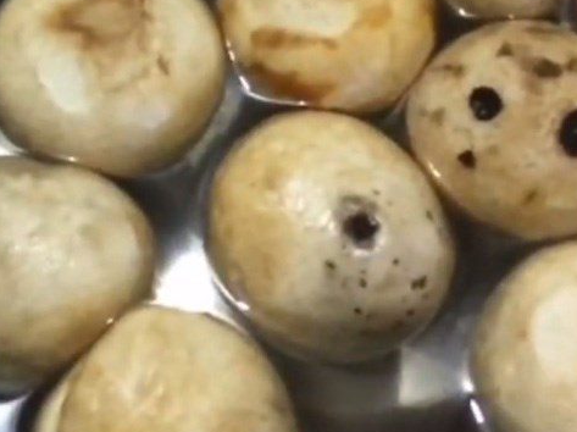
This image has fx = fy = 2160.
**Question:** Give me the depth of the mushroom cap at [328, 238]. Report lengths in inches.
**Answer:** 13.1 in

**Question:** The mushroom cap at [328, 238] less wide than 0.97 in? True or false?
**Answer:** False

